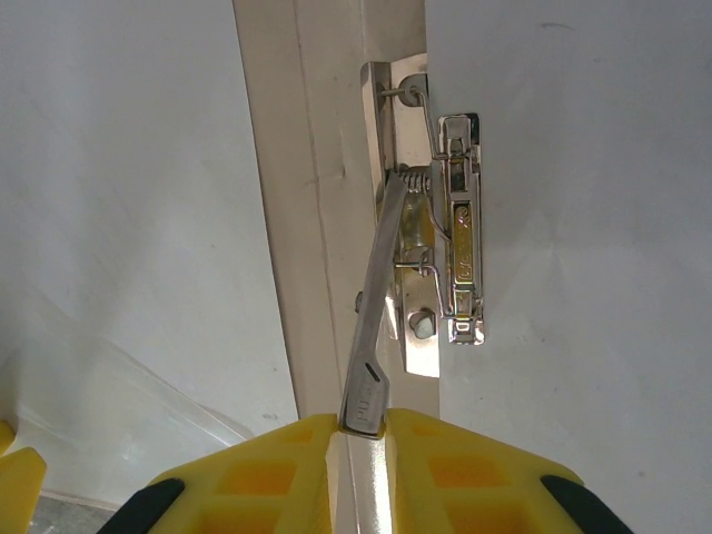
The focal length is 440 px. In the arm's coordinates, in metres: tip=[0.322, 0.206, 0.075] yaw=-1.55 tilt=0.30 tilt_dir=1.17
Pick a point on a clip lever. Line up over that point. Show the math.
Clip lever: pixel (379, 302)
Spot straight below the gripper: (362, 431)
Error right in the picture ~ -0.001 m
Error up in the picture ~ 0.022 m
Picture right, in the arm's axes = (cos(yaw), sin(yaw)) = (cos(-1.55), sin(-1.55)) = (0.021, -1.000)
Picture up, in the arm's axes = (-sin(yaw), cos(yaw)) = (1.000, 0.021)
Move = error right * picture right + error up * picture up = -0.001 * (0.021, -1.000) + 0.022 * (1.000, 0.021) = (0.022, 0.001) m
Target = tip + move = (0.322, 0.206) + (0.022, 0.001) = (0.344, 0.207) m
Distance to move = sqrt(0.022**2 + 0.001**2) = 0.022 m
Lined up before moving (within 0.02 m)? 0.022 >= 0.02, so no
